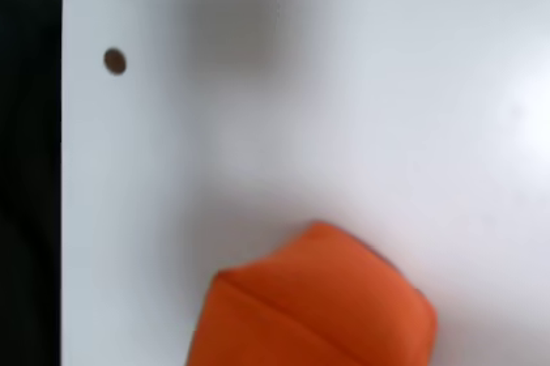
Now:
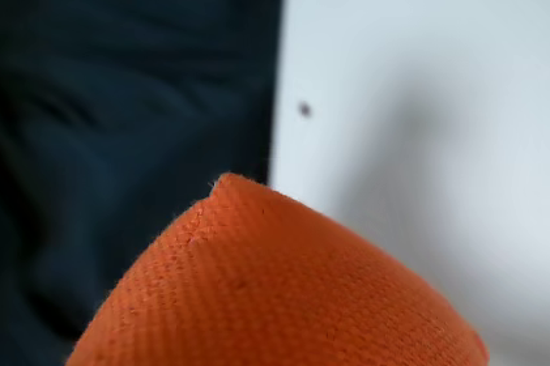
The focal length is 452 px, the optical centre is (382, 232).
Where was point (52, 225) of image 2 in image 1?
out of view
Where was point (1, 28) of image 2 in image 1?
out of view
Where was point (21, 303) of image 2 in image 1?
out of view
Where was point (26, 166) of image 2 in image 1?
out of view
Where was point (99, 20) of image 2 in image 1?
out of view
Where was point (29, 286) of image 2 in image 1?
out of view
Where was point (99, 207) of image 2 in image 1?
out of view
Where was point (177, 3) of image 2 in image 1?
out of view
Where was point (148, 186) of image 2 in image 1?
out of view
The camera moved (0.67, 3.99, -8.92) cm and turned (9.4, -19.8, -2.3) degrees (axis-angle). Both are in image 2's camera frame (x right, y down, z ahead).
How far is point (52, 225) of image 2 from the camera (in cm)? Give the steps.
Same point in image 1: out of view, so can't triangulate
Depth ≈ 39.3 cm
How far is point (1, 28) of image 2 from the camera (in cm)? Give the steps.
Same point in image 1: out of view, so can't triangulate
Depth ≈ 35.5 cm
